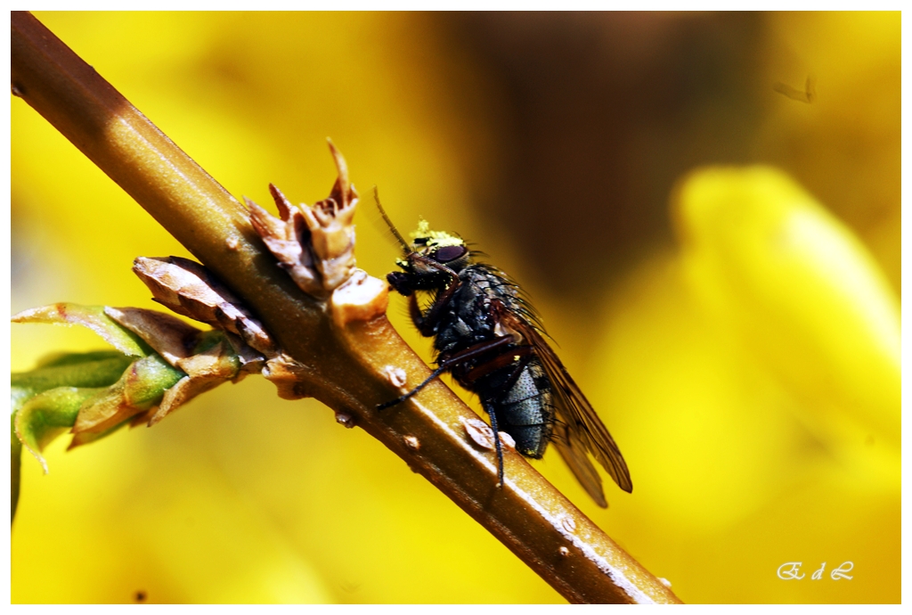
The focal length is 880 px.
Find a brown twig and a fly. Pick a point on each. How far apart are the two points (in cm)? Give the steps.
Brown twig: at (327, 340), depth ≈ 1.9 cm
Fly: at (500, 355), depth ≈ 2.5 cm
Gap in the image plane ≈ 0.4 cm
Depth gap = 2.5 - 1.9 = 0.6 cm
Straight-line distance = √(gap in the image plane² + depth gap²) = √(0.4² + 0.6²) = 0.7 cm
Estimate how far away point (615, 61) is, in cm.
3.7
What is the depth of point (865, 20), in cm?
3.3
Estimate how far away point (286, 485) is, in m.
0.034
